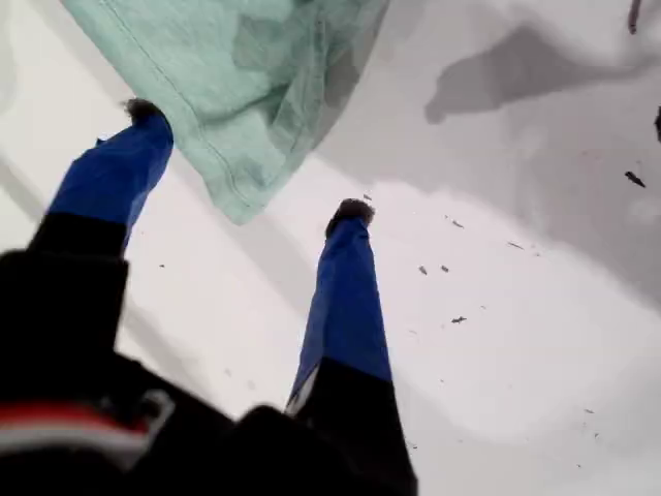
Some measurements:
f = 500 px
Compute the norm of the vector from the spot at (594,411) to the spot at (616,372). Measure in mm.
22mm or so.
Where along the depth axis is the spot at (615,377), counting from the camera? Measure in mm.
Looks like 171mm.
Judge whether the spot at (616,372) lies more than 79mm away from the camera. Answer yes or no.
Yes.
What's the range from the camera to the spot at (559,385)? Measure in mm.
Roughly 185mm.
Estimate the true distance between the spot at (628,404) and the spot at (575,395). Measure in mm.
Straight line: 16mm.
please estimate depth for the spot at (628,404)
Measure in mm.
I'd estimate 174mm.
